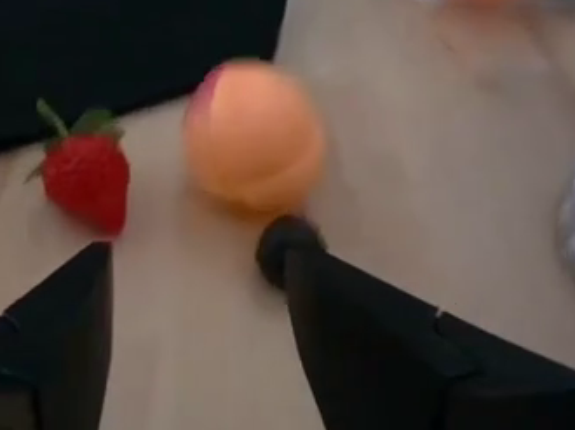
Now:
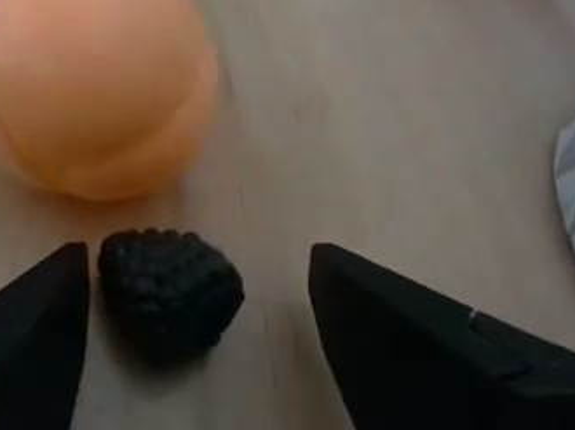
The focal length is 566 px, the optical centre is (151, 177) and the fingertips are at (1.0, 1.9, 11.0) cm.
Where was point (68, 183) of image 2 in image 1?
[242, 195]
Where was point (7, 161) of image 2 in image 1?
[211, 182]
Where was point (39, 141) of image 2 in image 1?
[232, 170]
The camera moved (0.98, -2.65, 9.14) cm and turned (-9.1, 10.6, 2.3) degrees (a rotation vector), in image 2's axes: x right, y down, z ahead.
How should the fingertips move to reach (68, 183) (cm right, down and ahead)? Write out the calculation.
Match in image 1: (242, 195)
Lens distortion: small
Corrected for the turn = (242, 195) rotated by (9.1, -10.6, -2.3) degrees = (135, 103)
Disparity in y = 103 − 183 = -80 px
Pixels from centre = 103 − 177 = -74 px
Depth = (focal length × move down − pixels from centre × move ahead) ÷ disparity = (566 × (-2.65) − (-74) × 9.14) ÷ (-80) = (-1499.9 − (-676.36)) ÷ (-80) = -823.54 ÷ (-80) = 10.3 cm
Right of the camera = (x − centre x) × depth ÷ focal length = (68 − 151) × 10.3 ÷ 566 = -1.5 cm
Down from the camera = (y − centre y) × depth ÷ focal length = (183 − 177) × 10.3 ÷ 566 = 0.1 cm
From the fingertips = (right, down, depth) − fingertips = (-1.5, 0.1, 10.3) − (1.0, 1.9, 11.0) = (-2.5, -1.8, -0.7) cm
If I closed now, would that point be between the fingertips? no
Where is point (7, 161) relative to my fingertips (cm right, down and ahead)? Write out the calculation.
Match in image 1: (211, 182)
Lens distortion: small
Corrected for the turn = (211, 182) rotated by (9.1, -10.6, -2.3) degrees = (104, 91)
Disparity in x = 104 − 7 = 97 px
Pixels from centre = 104 − 151 = -47 px
Depth = (focal length × move right − pixels from centre × move ahead) ÷ disparity = (566 × 0.98 − (-47) × 9.14) ÷ 97 = (554.68 − (-429.58)) ÷ 97 = 984.26 ÷ 97 = 10.1 cm
Right of the camera = (x − centre x) × depth ÷ focal length = (7 − 151) × 10.1 ÷ 566 = -2.6 cm
Down from the camera = (y − centre y) × depth ÷ focal length = (161 − 177) × 10.1 ÷ 566 = -0.3 cm
From the fingertips = (right, down, depth) − fingertips = (-2.6, -0.3, 10.1) − (1.0, 1.9, 11.0) = (-3.6, -2.2, -0.9) cm
If I closed now, would that point be between the fingertips? no
